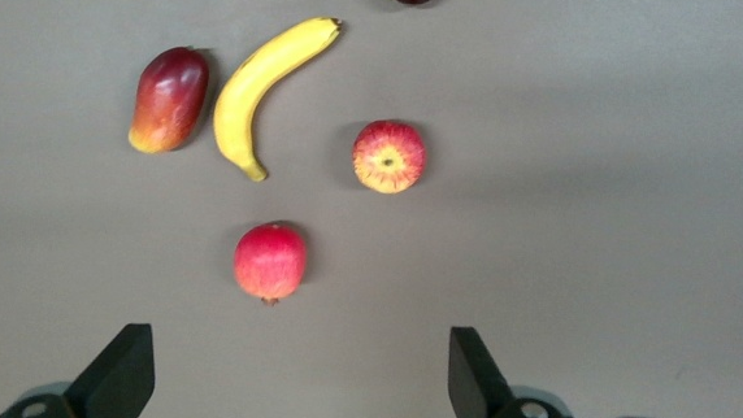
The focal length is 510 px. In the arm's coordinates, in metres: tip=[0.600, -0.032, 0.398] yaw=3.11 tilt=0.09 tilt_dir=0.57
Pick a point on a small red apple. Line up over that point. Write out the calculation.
Small red apple: at (387, 151)
Going straight down, the gripper lands at: (351, 167)
Error right in the picture ≈ 0.038 m
Error up in the picture ≈ 0.025 m
Picture right, in the arm's axes = (cos(yaw), sin(yaw)) = (cos(3.11), sin(3.11)) = (-1.000, 0.032)
Picture up, in the arm's axes = (-sin(yaw), cos(yaw)) = (-0.032, -1.000)
Move = error right · picture right + error up · picture up = 0.038 · (-1.000, 0.032) + 0.025 · (-0.032, -1.000) = (-0.039, -0.024) m
Target = tip + move = (0.600, -0.032) + (-0.039, -0.024) = (0.561, -0.056) m
Length of the move = √((-0.039)² + (-0.024)²) = 0.046 m
Lined up already (within 0.02 m)? 0.046 ≥ 0.02, so no
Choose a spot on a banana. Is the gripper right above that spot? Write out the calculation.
Banana: at (290, 49)
Going straight down, the gripper lands at: (351, 167)
Error right in the picture ≈ -0.057 m
Error up in the picture ≈ 0.126 m
Picture right, in the arm's axes = (cos(yaw), sin(yaw)) = (cos(3.11), sin(3.11)) = (-1.000, 0.032)
Picture up, in the arm's axes = (-sin(yaw), cos(yaw)) = (-0.032, -1.000)
Move = error right · picture right + error up · picture up = -0.057 · (-1.000, 0.032) + 0.126 · (-0.032, -1.000) = (0.053, -0.128) m
Target = tip + move = (0.600, -0.032) + (0.053, -0.128) = (0.653, -0.160) m
Length of the move = √(0.053² + (-0.128)²) = 0.139 m
Lined up (within 0.02 m)? 0.139 ≥ 0.02, so no
